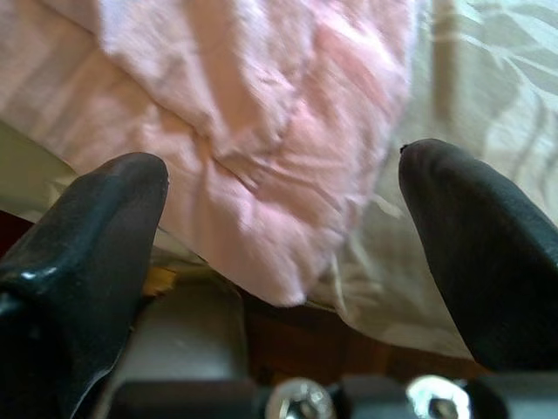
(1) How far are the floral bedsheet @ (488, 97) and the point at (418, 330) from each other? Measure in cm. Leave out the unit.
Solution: 13.7
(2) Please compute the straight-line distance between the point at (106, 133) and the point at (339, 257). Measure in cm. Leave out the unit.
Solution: 12.4
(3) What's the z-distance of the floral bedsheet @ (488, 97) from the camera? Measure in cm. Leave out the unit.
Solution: 17.4
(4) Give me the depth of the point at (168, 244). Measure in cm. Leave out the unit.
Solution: 18.1
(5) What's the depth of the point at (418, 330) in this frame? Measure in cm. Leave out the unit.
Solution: 21.0
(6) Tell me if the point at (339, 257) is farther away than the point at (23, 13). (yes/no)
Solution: yes
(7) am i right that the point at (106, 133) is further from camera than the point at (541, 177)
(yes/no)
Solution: no
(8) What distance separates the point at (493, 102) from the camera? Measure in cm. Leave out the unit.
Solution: 17.4
